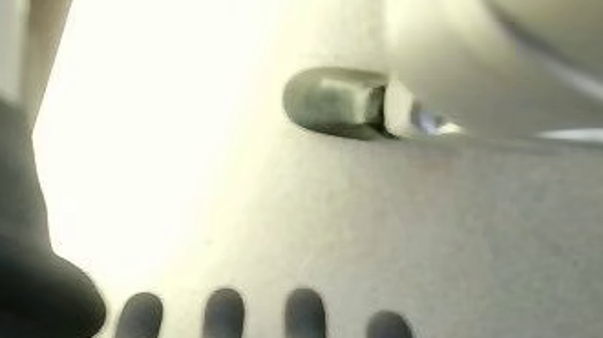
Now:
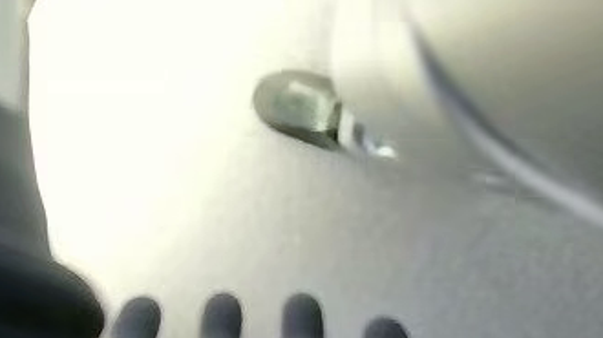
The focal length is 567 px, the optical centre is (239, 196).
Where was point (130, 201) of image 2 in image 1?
[176, 221]
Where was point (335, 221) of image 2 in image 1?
[384, 210]
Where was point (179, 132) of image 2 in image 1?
[215, 145]
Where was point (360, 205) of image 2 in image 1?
[407, 190]
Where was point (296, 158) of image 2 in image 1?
[336, 152]
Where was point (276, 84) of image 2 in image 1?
[306, 84]
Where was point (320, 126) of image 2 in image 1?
[358, 119]
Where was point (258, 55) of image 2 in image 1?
[282, 56]
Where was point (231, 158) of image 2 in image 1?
[270, 162]
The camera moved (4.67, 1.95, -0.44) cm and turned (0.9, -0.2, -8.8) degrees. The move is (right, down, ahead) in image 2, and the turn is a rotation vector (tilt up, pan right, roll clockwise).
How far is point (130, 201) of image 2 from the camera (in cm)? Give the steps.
Match in image 1: (176, 221)
Lens distortion: small
Without the rotation = (176, 221) rotated by (-0.9, 0.2, 8.8) degrees = (174, 220)
Shift in x = 174 - 130 = 44 px
Pixels from centre = 174 - 239 = -65 px
Depth = (focal length × move right - pixels from centre × move ahead) / shift = (567 × 4.67 - (-65) × (-0.44)) / 44 = (2647.89 - 28.6) / 44 = 2619.29 / 44 = 59.5 cm
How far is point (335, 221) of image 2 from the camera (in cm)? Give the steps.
Match in image 1: (384, 210)
Lens distortion: small
Without the rotation = (384, 210) rotated by (-0.9, 0.2, 8.8) degrees = (382, 241)
Shift in x = 382 - 335 = 47 px
Pixels from centre = 382 - 239 = 143 px
Depth = (focal length × move right - pixels from centre × move ahead) / shift = (567 × 4.67 - 143 × (-0.44)) / 47 = (2647.89 - (-62.92)) / 47 = 2710.81 / 47 = 57.7 cm
